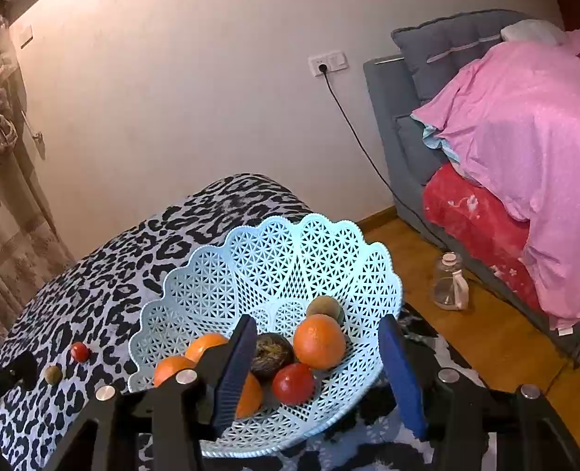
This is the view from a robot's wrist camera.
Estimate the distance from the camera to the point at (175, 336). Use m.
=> Roughly 0.235 m.
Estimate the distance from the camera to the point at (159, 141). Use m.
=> Roughly 1.114 m.
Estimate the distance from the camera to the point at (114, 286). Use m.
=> Roughly 0.391 m.
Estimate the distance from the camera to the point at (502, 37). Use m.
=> Roughly 0.948 m.
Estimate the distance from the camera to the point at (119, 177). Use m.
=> Roughly 1.124 m.
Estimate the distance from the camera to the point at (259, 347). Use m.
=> Roughly 0.193 m.
